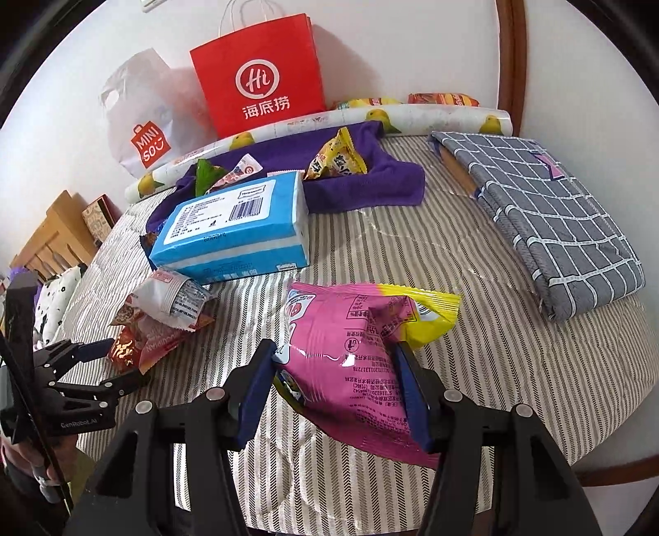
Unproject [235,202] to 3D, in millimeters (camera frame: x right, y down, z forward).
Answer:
(-92, -73, 218)

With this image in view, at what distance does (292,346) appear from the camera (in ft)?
0.337

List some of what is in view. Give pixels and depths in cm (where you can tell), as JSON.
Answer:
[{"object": "folded grey checked cloth", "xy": [555, 222]}, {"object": "lemon-print roll", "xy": [412, 115], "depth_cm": 37.1}, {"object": "red paper bag", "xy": [259, 78], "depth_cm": 34.1}, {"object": "yellow snack", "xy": [338, 161], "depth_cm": 29.8}, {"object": "white Miniso bag", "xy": [144, 123], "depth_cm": 33.2}, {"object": "purple cloth", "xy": [363, 181], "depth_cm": 25.7}]

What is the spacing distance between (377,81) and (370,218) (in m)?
0.427

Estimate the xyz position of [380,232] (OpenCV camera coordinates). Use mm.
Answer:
(47, -49, 250)

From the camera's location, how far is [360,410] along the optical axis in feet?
0.293

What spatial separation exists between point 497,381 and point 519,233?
13.9 cm

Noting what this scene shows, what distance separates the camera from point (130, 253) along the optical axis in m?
0.316

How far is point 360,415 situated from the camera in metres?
0.089

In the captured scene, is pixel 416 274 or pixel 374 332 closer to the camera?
pixel 374 332

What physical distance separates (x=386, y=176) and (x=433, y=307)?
0.612ft

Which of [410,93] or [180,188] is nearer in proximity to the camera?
[180,188]

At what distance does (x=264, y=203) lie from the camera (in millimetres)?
206

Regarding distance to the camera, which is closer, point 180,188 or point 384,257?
point 384,257

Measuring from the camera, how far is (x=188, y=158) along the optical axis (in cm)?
39.9

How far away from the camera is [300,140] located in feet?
1.287

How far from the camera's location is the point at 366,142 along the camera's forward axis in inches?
13.49

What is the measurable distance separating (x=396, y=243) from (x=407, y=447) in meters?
0.184
